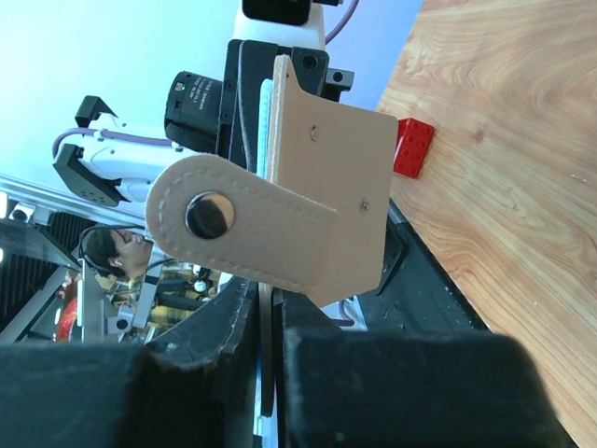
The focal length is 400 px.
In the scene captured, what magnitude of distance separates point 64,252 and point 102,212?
112 mm

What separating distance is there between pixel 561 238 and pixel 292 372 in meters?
0.283

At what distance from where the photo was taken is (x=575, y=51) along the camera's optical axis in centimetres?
29.6

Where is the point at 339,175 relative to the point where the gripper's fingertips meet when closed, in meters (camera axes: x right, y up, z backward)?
(0.027, 0.036, -0.008)

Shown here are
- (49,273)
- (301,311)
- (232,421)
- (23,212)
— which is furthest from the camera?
(49,273)

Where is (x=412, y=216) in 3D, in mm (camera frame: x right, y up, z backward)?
(129, 9, -457)

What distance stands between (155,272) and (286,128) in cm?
81.2

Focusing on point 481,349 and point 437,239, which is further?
point 437,239

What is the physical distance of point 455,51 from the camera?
476 mm

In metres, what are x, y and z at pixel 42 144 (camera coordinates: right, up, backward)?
(-0.503, 0.157, -0.762)

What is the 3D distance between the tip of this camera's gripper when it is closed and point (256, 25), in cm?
17.9

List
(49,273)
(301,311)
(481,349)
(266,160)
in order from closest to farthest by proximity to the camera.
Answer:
(481,349)
(301,311)
(266,160)
(49,273)

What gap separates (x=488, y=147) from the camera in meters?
0.361

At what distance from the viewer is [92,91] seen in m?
0.723

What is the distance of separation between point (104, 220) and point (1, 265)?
3909mm

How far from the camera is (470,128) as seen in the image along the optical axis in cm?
39.8

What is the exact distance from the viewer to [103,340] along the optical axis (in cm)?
80.1

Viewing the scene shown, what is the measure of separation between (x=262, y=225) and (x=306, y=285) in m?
0.024

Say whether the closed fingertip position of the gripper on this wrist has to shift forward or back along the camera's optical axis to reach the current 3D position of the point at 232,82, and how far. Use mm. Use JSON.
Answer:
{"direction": "forward", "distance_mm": 100}

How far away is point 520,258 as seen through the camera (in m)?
0.287

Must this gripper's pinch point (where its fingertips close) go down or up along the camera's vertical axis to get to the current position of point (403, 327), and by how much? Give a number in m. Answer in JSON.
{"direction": "down", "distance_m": 0.085}

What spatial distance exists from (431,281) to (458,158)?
126 millimetres

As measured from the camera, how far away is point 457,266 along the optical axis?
35.2 cm

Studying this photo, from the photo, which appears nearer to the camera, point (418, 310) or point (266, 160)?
point (266, 160)

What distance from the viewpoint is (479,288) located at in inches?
12.46

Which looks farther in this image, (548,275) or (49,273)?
(49,273)

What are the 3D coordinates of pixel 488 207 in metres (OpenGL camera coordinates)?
(0.158, 0.014, -0.337)
